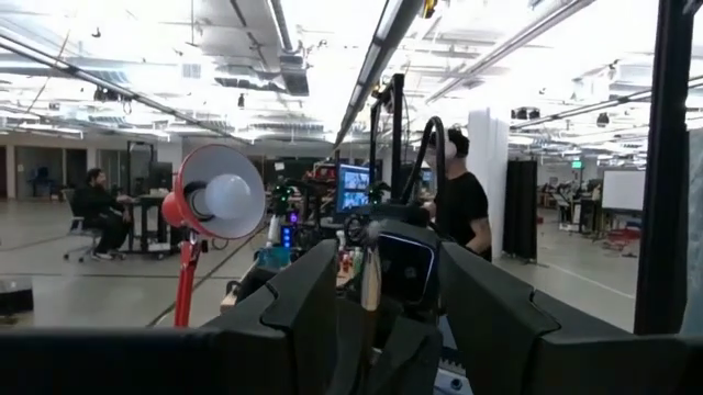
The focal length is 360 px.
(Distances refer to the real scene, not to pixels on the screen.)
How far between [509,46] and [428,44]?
882mm

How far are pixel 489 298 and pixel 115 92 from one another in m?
6.11

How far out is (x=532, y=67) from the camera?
4419 mm

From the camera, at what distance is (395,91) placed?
165.6 cm

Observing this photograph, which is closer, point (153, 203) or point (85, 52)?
point (85, 52)

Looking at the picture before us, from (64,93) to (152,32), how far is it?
86.18 inches

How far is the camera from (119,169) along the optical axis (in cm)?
496.1

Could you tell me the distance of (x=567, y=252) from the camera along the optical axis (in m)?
5.49

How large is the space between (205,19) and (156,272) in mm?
2970

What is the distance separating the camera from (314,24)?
361.4cm

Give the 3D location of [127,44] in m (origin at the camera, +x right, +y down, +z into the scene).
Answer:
(-2.642, -1.829, 4.116)

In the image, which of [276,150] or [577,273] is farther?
[276,150]

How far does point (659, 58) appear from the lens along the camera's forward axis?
0.51m

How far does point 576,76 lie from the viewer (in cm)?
460.7

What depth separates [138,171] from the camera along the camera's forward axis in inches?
198.74

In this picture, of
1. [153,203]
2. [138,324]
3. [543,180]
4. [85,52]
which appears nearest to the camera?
[138,324]

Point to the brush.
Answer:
(371,279)

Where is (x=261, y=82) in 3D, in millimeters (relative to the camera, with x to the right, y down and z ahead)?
(-1265, -1625, 4891)
